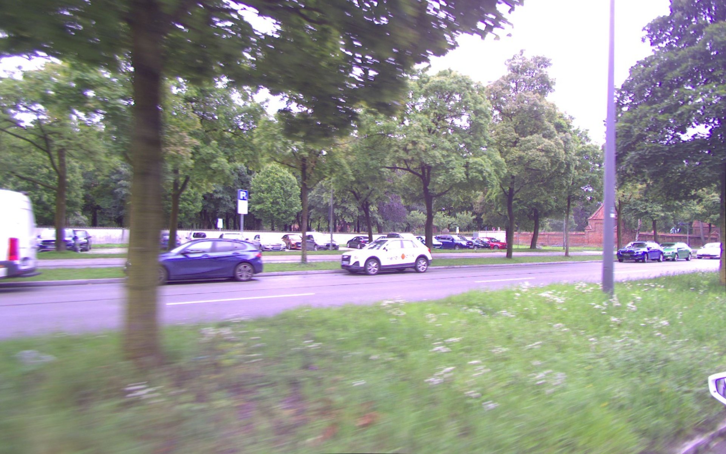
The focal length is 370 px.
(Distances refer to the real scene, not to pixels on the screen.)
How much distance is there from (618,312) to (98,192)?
61.9m

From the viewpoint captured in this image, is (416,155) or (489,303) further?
(416,155)

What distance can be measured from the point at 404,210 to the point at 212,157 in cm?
5571

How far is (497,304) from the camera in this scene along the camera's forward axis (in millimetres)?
6472

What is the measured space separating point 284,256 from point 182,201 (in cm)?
2395

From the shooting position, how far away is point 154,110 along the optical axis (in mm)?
3126

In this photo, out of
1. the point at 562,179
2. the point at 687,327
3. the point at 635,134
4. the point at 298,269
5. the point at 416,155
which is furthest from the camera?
the point at 562,179

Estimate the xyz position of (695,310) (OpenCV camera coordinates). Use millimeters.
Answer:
(5050, 1179, 5695)

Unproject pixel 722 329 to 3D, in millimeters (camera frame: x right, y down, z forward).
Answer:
(4950, 1330, 5174)

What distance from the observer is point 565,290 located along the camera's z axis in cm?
721

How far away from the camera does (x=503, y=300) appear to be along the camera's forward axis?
7.04 m

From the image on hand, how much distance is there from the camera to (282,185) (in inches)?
1837

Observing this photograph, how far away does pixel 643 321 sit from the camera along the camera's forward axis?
548 centimetres

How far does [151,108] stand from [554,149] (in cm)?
2199

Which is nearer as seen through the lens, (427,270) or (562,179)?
(427,270)

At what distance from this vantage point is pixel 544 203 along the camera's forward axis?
3306 cm

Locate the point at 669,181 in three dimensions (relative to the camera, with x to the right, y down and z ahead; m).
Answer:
(9.27, -1.43, 11.35)

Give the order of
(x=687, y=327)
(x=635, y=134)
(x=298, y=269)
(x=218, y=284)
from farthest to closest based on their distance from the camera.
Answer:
1. (x=298, y=269)
2. (x=218, y=284)
3. (x=635, y=134)
4. (x=687, y=327)

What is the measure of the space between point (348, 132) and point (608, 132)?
4.74m

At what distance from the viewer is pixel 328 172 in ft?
59.4

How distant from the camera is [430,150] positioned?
60.0 ft

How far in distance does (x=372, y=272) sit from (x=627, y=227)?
5091 cm

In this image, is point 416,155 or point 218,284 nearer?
point 218,284
